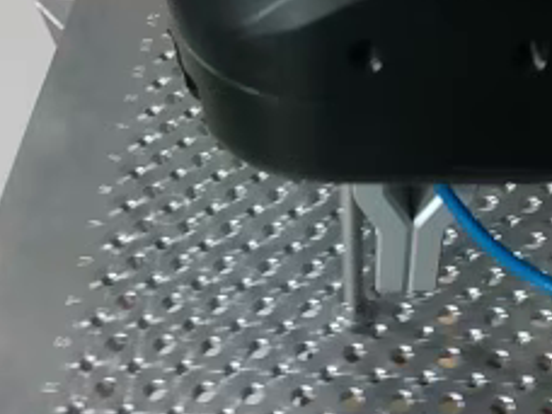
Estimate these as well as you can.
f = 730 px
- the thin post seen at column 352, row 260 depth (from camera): 10.9 inches
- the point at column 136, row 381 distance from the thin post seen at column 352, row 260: 4.1 inches
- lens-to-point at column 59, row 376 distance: 12.3 inches
